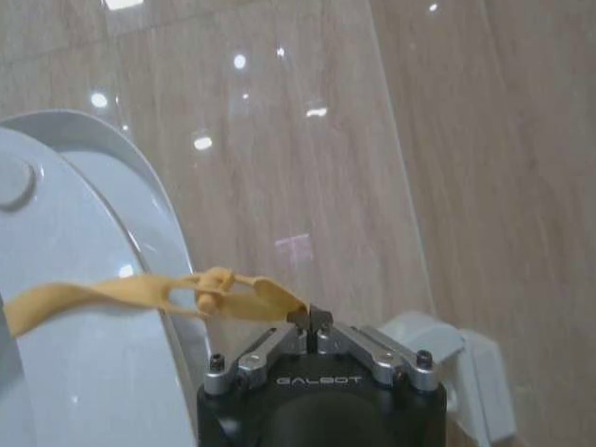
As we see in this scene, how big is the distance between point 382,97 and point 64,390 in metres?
0.592

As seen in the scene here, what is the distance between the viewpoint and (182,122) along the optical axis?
0.597 metres

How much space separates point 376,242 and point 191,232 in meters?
0.347

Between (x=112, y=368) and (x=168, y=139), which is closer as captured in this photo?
(x=112, y=368)

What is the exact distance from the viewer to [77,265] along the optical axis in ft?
0.571

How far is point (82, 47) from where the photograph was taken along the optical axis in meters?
0.603

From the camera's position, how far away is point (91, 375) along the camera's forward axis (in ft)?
0.518

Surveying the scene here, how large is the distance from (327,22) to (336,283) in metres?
0.396

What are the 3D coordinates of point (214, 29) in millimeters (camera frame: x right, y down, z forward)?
(-169, -295, 619)

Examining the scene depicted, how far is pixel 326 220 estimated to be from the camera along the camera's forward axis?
23.01 inches

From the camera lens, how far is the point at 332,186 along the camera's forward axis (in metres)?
0.591

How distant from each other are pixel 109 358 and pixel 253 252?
1.344 feet

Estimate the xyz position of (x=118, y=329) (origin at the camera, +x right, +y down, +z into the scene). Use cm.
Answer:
(-9.7, 4.3, 16.5)

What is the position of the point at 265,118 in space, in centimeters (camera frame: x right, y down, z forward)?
(-6.3, -15.5, 60.4)

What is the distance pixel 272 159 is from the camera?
0.595 metres

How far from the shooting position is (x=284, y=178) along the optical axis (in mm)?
592

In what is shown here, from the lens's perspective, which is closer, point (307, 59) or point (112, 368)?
point (112, 368)

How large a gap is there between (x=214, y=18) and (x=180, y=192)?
27.6cm

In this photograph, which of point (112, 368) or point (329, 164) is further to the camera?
point (329, 164)

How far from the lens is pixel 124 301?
0.168 meters
